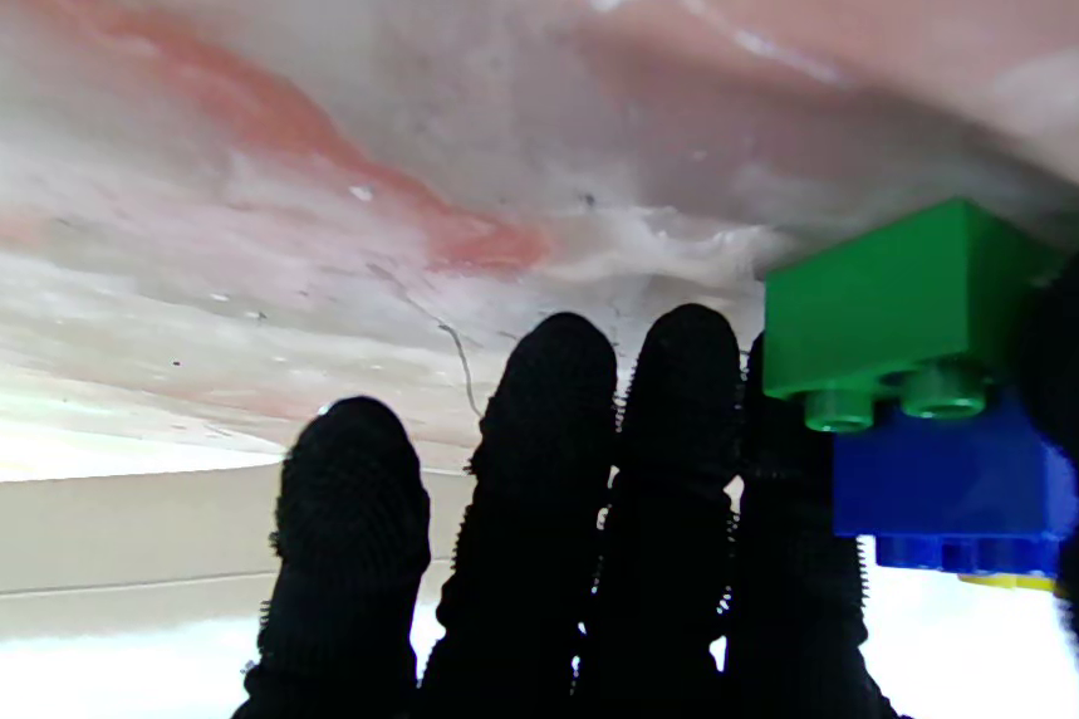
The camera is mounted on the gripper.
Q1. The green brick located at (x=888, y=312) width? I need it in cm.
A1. 3.2 cm, roughly.

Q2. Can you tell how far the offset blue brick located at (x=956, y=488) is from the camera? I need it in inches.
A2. The offset blue brick located at (x=956, y=488) sits about 3.5 in away.

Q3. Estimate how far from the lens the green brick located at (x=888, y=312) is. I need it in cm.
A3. About 8.4 cm.

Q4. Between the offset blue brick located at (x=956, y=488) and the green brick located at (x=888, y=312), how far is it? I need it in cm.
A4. My estimate is 2.5 cm.

